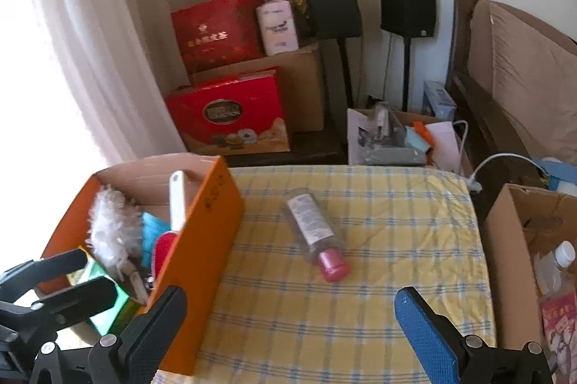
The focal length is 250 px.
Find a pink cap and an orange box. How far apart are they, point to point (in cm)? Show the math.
Pink cap: at (334, 268), depth ≈ 24.7 cm
Orange box: at (196, 262), depth ≈ 23.4 cm
Difference in the image plane ≈ 13.8 cm
Depth difference = 24.7 − 23.4 = 1.3 cm
Distance = √(difference in the image plane² + depth difference²) = √(13.8² + 1.3²) = 13.9 cm
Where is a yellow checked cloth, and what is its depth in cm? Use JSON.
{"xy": [309, 378], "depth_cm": 20.0}
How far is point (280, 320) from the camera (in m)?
0.244
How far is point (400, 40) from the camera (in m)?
0.724
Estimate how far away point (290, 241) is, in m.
0.305
